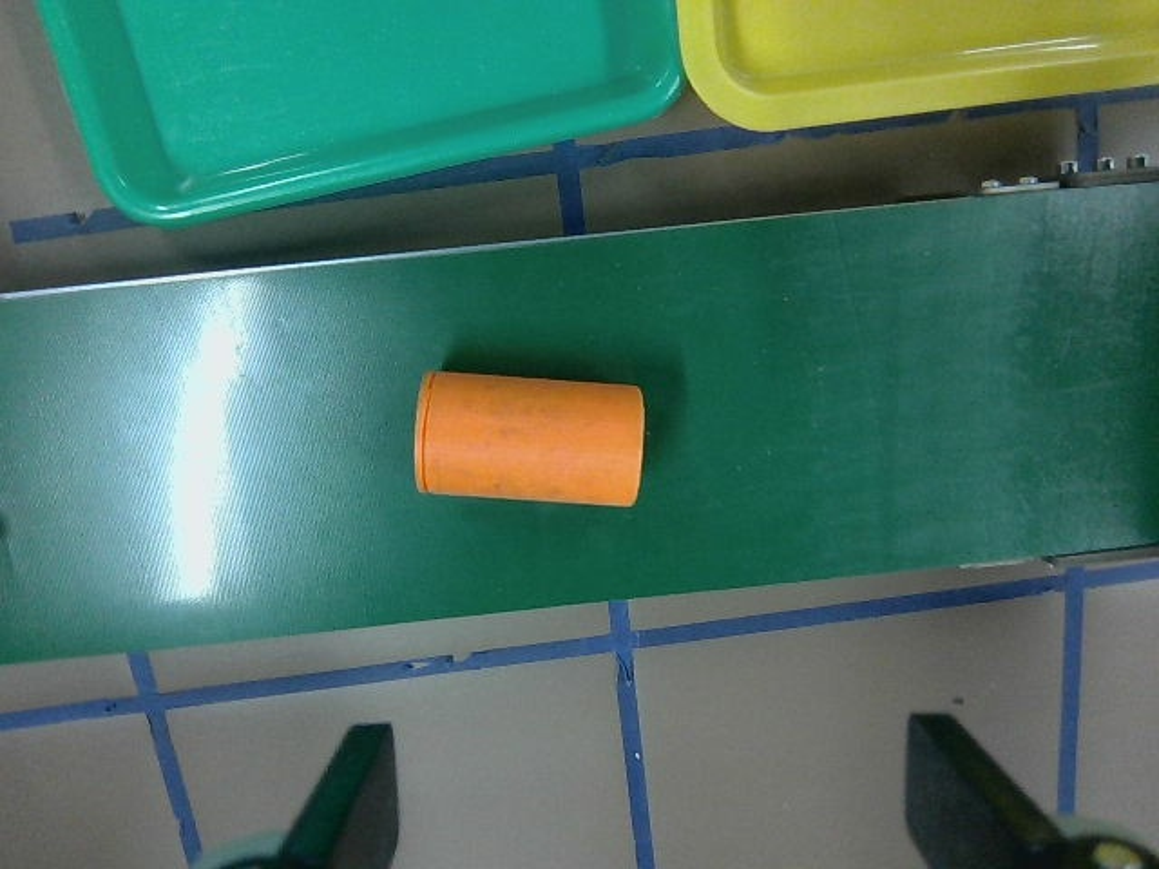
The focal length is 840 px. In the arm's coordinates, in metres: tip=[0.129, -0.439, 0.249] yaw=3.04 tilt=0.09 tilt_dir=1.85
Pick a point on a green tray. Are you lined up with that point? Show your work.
Green tray: at (220, 107)
Where the gripper would land: (602, 508)
Gap right in the image ≈ -0.158 m
Gap up in the image ≈ 0.159 m
Image right, in the arm's axes = (cos(yaw), sin(yaw)) = (cos(3.04), sin(3.04)) = (-0.995, 0.101)
Image up, in the arm's axes = (-sin(yaw), cos(yaw)) = (-0.101, -0.995)
Move = gap right × image right + gap up × image up = -0.158 × (-0.995, 0.101) + 0.159 × (-0.101, -0.995) = (0.141, -0.174) m
New position = tip + move = (0.129, -0.439) + (0.141, -0.174) = (0.270, -0.613) m
Length of the move = √(0.141² + (-0.174)²) = 0.224 m
Lined up (within 0.02 m)? 0.224 ≥ 0.02, so no
